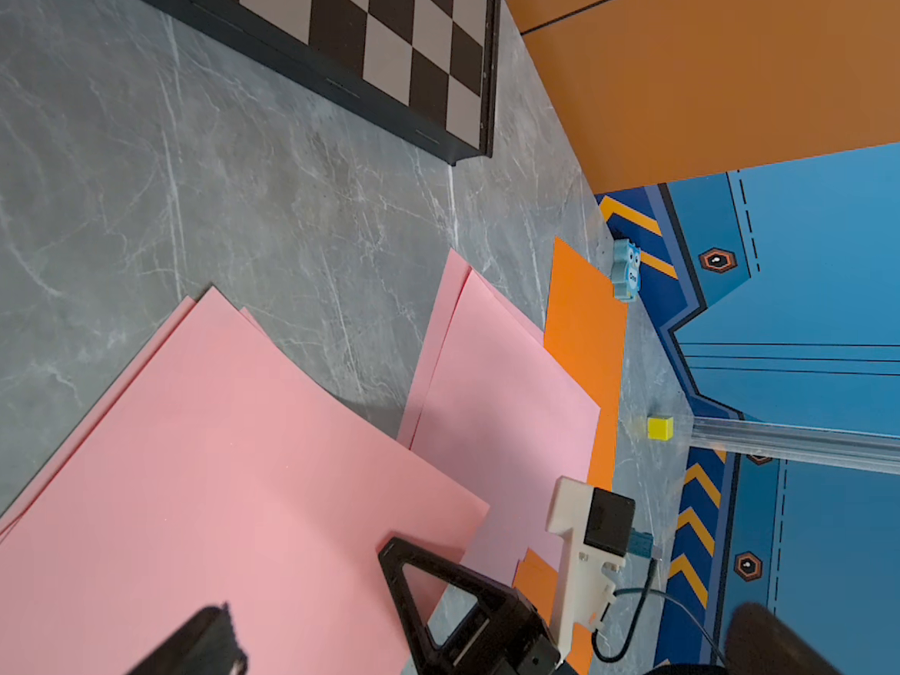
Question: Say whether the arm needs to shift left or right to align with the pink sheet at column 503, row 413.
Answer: right

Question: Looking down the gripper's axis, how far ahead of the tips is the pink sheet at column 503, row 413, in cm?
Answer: 32.8

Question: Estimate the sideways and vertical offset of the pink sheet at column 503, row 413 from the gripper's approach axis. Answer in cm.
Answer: right: 1.7, down: 17.9

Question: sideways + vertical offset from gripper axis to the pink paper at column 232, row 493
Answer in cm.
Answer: left: 13.2, down: 10.1

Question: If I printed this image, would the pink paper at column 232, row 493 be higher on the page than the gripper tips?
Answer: yes

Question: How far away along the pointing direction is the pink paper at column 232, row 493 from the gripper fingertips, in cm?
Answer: 14.5

